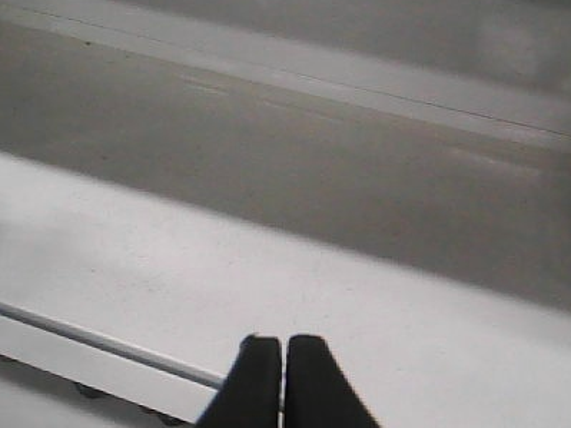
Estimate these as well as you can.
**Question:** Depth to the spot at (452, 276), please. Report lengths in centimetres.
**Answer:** 49.8 centimetres.

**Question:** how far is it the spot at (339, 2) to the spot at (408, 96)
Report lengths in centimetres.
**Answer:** 10.6 centimetres.

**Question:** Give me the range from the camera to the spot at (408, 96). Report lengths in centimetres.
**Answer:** 65.2 centimetres.

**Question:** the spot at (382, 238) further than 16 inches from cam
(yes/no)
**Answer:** Yes.

